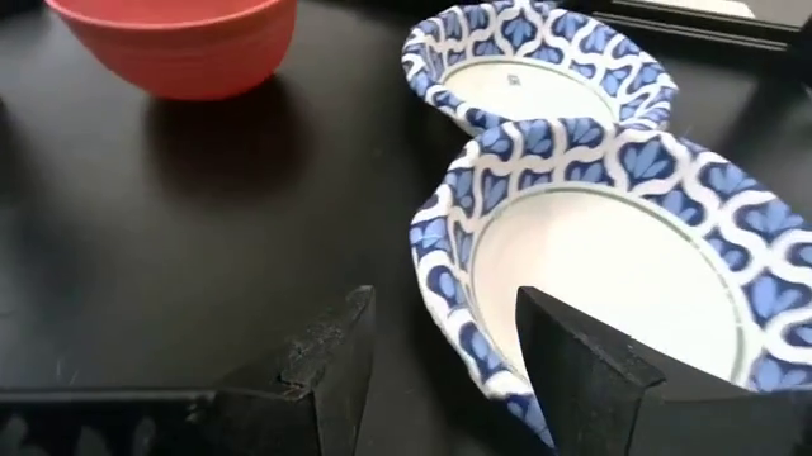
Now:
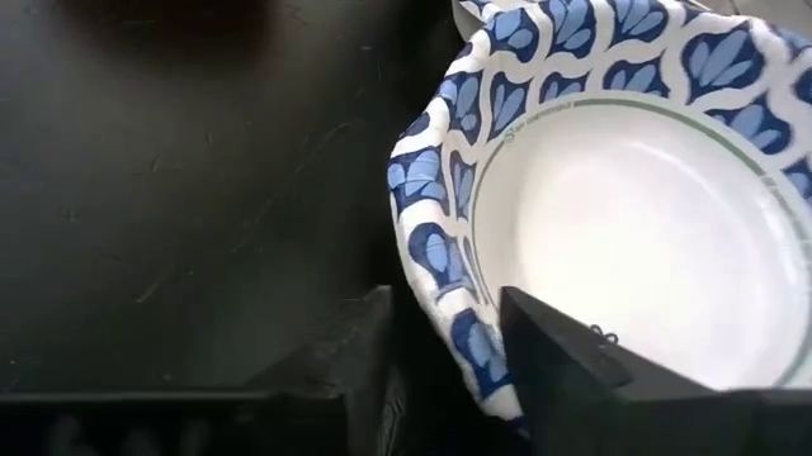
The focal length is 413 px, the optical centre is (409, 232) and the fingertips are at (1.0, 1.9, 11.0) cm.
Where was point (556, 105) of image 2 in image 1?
[531, 192]
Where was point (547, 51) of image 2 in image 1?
[520, 154]
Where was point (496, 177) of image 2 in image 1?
[489, 243]
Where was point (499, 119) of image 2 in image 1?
[488, 201]
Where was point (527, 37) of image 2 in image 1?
[505, 144]
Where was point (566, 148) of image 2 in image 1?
[543, 223]
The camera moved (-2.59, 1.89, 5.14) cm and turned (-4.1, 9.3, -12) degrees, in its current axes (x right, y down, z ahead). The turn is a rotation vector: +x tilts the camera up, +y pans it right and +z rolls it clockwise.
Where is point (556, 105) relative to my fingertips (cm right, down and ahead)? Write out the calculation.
Same point in image 1: (531, 192)
Lens distortion: small
With the camera's turn undone = (531, 192) rotated by (4.1, -9.3, 12) degrees = (470, 183)
Parallax in x = 470 - 556 = -86 px
Pixels from centre = 470 - 409 = 61 px
Depth = (focal length * move right - pixels from centre * move ahead) / parallax = (413 * (-2.59) - 61 * 5.14) / (-86) = (-1069.67 - 313.54) / (-86) = -1383.21 / (-86) = 16.1 cm
Right of the camera = (x - centre x) * depth / focal length = (556 - 409) * 16.1 / 413 = 5.7 cm
Down from the camera = (y - centre y) * depth / focal length = (105 - 232) * 16.1 / 413 = -5.0 cm
Offset = (right, down, depth) - fingertips = (5.7, -5.0, 16.1) - (1.0, 1.9, 11.0) = (4.7, -6.9, 5.1) cm
Is that point where the fingertips would close? no
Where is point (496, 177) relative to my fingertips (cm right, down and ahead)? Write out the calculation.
Same point in image 1: (489, 243)
Lens distortion: small
With the camera's turn undone = (489, 243) rotated by (4.1, -9.3, 12) degrees = (421, 223)
Parallax in x = 421 - 496 = -75 px
Pixels from centre = 421 - 409 = 12 px
Depth = (focal length * move right - pixels from centre * move ahead) / parallax = (413 * (-2.59) - 12 * 5.14) / (-75) = (-1069.67 - 61.68) / (-75) = -1131.35 / (-75) = 15.1 cm
Right of the camera = (x - centre x) * depth / focal length = (496 - 409) * 15.1 / 413 = 3.2 cm
Down from the camera = (y - centre y) * depth / focal length = (177 - 232) * 15.1 / 413 = -2.0 cm
Offset = (right, down, depth) - fingertips = (3.2, -2.0, 15.1) - (1.0, 1.9, 11.0) = (2.2, -3.9, 4.1) cm
Is that point where the fingertips would close? no
